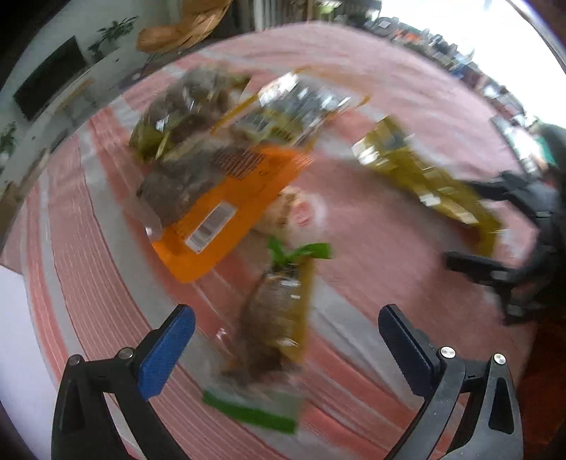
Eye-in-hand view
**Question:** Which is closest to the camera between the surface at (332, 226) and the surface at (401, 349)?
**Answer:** the surface at (401, 349)

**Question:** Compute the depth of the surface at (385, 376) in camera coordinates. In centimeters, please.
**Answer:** around 11.3cm

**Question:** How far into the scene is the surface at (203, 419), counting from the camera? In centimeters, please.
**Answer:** around 10.1cm

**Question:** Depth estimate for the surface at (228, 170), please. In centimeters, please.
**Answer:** around 12.9cm

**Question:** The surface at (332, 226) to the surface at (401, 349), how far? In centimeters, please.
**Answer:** around 9.4cm

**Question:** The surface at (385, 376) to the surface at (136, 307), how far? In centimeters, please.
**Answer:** around 17.9cm

